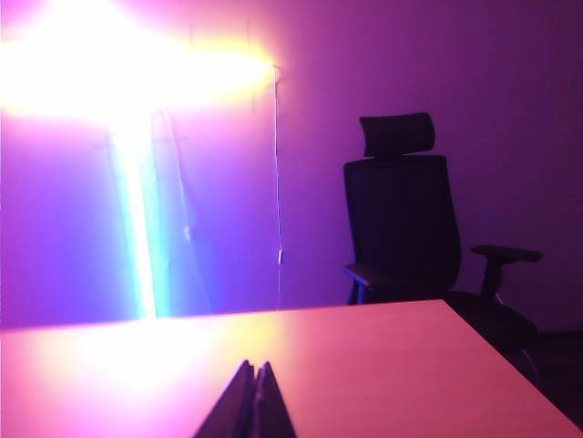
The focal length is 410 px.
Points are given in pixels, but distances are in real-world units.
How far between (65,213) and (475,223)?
1882 millimetres

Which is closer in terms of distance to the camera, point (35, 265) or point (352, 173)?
point (352, 173)

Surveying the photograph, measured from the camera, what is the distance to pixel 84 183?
5.986 ft

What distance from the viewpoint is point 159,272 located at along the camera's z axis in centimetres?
190.9

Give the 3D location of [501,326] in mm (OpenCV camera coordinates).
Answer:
(684, 362, 1391)

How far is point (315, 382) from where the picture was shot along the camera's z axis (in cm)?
51.8

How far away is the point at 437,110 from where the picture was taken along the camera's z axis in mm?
1864

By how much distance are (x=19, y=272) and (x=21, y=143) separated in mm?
578

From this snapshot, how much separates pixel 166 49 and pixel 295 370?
1.59m

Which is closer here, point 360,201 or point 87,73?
point 360,201

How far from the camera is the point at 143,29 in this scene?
68.05 inches

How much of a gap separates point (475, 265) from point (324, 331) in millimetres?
1630

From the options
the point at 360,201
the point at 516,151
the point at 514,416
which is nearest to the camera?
the point at 514,416

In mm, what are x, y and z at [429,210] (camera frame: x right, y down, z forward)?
(509, -28, 1590)

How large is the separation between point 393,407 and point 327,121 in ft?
4.95

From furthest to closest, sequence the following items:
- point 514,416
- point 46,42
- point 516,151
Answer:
point 516,151, point 46,42, point 514,416

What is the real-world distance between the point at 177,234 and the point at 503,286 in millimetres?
1594

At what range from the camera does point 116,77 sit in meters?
1.75

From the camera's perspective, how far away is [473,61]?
183.2 cm

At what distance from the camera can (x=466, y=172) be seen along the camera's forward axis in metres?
1.93

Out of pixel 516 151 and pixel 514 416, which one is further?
pixel 516 151

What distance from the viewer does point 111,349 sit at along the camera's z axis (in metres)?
0.64

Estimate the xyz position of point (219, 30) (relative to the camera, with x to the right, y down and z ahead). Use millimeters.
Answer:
(-325, -783, 1743)
